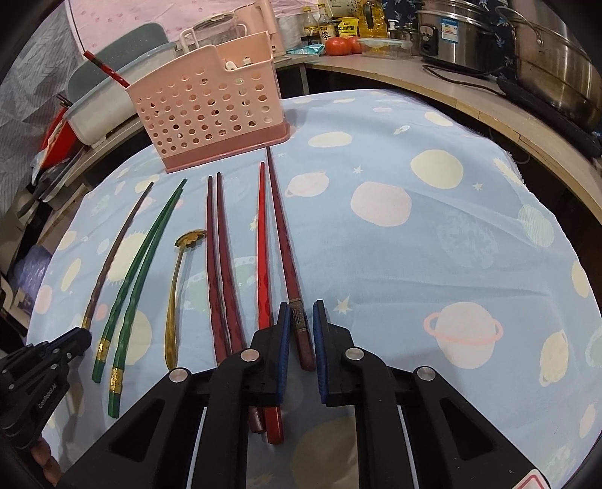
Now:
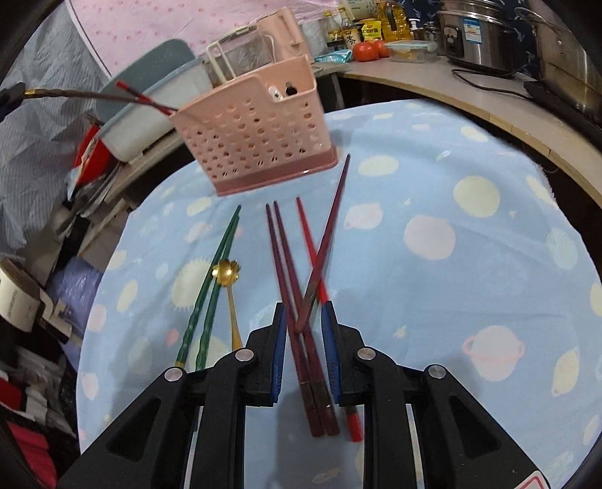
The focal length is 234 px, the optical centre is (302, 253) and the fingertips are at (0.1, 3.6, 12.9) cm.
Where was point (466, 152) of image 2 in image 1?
[426, 130]
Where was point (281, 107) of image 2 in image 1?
[233, 78]
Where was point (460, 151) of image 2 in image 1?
[420, 128]
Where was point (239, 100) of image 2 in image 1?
[192, 70]
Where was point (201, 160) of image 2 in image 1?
[152, 134]
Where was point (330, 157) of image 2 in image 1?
[281, 131]
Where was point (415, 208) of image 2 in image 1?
[366, 175]
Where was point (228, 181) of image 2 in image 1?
[177, 156]
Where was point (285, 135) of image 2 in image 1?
[235, 107]
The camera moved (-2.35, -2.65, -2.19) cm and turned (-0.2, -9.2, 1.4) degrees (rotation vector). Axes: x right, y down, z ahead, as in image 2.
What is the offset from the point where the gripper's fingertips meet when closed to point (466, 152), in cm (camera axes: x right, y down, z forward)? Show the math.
Match in image 1: (426, 130)
Lens distortion: too large to triangulate
Estimated depth ≈ 21.1 cm
Right of the camera ≈ 19.7 cm
Down from the camera ≈ -12.1 cm
Offset = (right, down, depth) - fingertips = (19.7, -12.1, 21.1) - (0.1, 3.6, 12.9) = (19.6, -15.7, 8.2) cm
Between the fingers? no
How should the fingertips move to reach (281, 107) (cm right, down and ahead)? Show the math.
Match in image 1: (233, 78)
Lens distortion: too large to triangulate
Estimated depth ≈ 22.1 cm
Right of the camera ≈ -2.3 cm
Down from the camera ≈ -16.0 cm
Offset = (right, down, depth) - fingertips = (-2.3, -16.0, 22.1) - (0.1, 3.6, 12.9) = (-2.4, -19.6, 9.2) cm
Between the fingers? no
